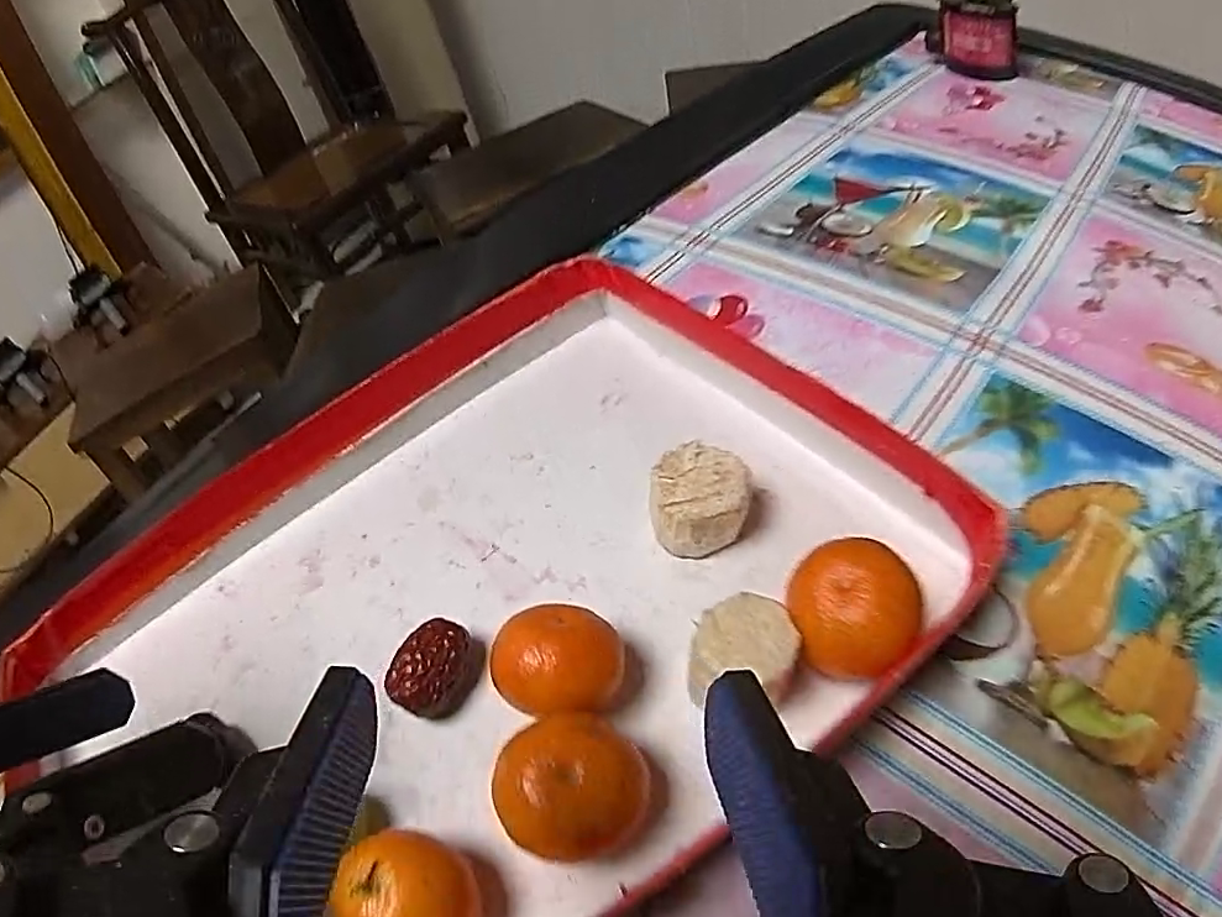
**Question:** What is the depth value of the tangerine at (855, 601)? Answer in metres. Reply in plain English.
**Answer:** The tangerine at (855, 601) is at a depth of 0.171 m.

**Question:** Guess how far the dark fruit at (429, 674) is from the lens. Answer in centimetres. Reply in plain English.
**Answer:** The dark fruit at (429, 674) has a depth from the camera of 20.6 cm.

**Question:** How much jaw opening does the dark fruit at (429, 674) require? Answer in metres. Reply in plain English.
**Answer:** The estimated width of the dark fruit at (429, 674) is 0.022 m.

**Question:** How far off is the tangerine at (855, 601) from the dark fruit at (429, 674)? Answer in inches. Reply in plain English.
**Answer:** The real-world distance between the dark fruit at (429, 674) and the tangerine at (855, 601) is approximately 4.5 in.

